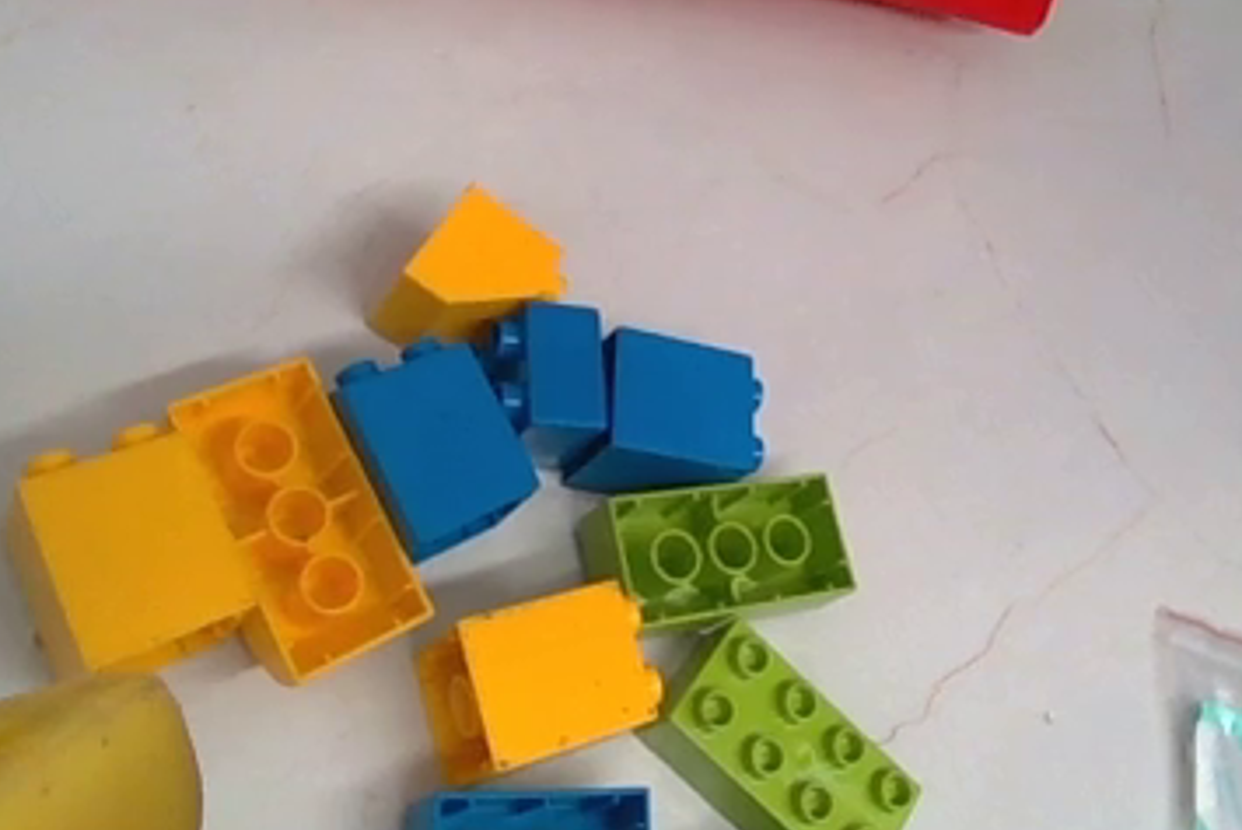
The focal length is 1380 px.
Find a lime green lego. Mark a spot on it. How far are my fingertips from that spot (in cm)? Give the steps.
Where the fingertips would meet: at (836, 741), depth ≈ 9.4 cm
Lime green lego: at (746, 548), depth ≈ 34.0 cm
Forward = object depth − fingertip depth = 34.0 − 9.4 = 24.6 cm
Right of the fingertips ≈ -1.8 cm
Down from the fingertips ≈ 4.4 cm
Straight-line distance = √(forward² + right² + down²) = √(24.6² + (-1.8)² + 4.4²) = 25.1 cm
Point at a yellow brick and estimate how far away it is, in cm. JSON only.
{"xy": [488, 264], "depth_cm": 32.7}
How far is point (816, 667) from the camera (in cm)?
35.8
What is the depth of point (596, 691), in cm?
29.3
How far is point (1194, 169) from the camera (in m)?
0.55
